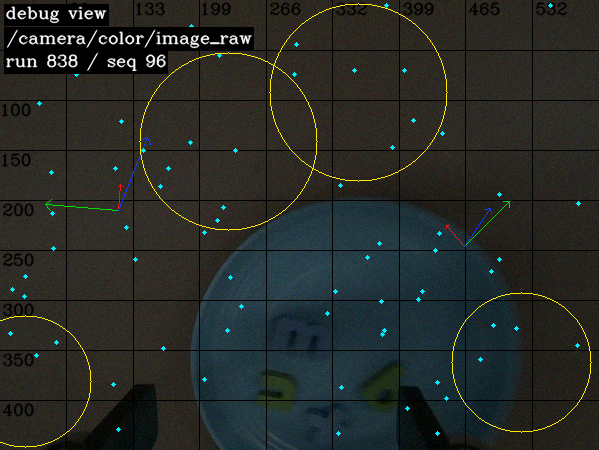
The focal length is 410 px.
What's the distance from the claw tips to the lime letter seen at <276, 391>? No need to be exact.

approximately 5 in

